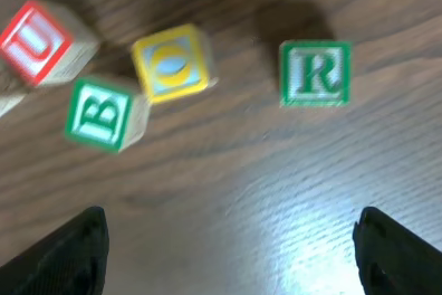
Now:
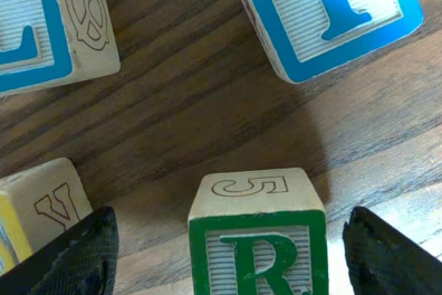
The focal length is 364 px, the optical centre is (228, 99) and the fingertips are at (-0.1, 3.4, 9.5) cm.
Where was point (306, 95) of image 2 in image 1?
[343, 1]
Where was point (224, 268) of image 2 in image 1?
[297, 70]
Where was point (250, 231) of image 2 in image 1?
[313, 50]
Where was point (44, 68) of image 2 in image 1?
out of view
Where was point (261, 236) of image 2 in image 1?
[318, 52]
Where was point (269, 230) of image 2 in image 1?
[323, 49]
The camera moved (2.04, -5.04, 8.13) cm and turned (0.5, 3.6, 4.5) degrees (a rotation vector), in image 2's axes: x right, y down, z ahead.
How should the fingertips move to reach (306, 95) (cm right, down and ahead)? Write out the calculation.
Match in image 1: (343, 1)
Lens distortion: small
Without the rotation = (343, 1) rotated by (-0.5, -3.6, -4.5) degrees = (310, -2)
Disparity in y = -2 - 95 = -97 px
Pixels from centre = -2 - 99 = -101 px
Depth = (focal length * move down - pixels from centre * move ahead) / disparity = (364 * (-5.04) - (-101) * 8.13) / (-97) = (-1834.56 - (-821.13)) / (-97) = -1013.43 / (-97) = 10.4 cm
Right of the camera = (x - centre x) * depth / focal length = (306 - 228) * 10.4 / 364 = 2.2 cm
Down from the camera = (y - centre y) * depth / focal length = (95 - 99) * 10.4 / 364 = -0.1 cm
Offset = (right, down, depth) - fingertips = (2.2, -0.1, 10.4) - (-0.1, 3.4, 9.5) = (2.3, -3.5, 0.9) cm
Between the fingers? no
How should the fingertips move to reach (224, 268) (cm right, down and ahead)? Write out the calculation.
Match in image 1: (297, 70)
Lens distortion: small
Without the rotation = (297, 70) rotated by (-0.5, -3.6, -4.5) degrees = (271, 69)
Disparity in y = 69 - 268 = -199 px
Pixels from centre = 69 - 99 = -30 px
Depth = (focal length * move down - pixels from centre * move ahead) / disparity = (364 * (-5.04) - (-30) * 8.13) / (-199) = (-1834.56 - (-243.9)) / (-199) = -1590.66 / (-199) = 8.0 cm
Right of the camera = (x - centre x) * depth / focal length = (224 - 228) * 8.0 / 364 = -0.1 cm
Down from the camera = (y - centre y) * depth / focal length = (268 - 99) * 8.0 / 364 = 3.7 cm
Offset = (right, down, depth) - fingertips = (-0.1, 3.7, 8.0) - (-0.1, 3.4, 9.5) = (0.0, 0.3, -1.5) cm
Between the fingers? yes
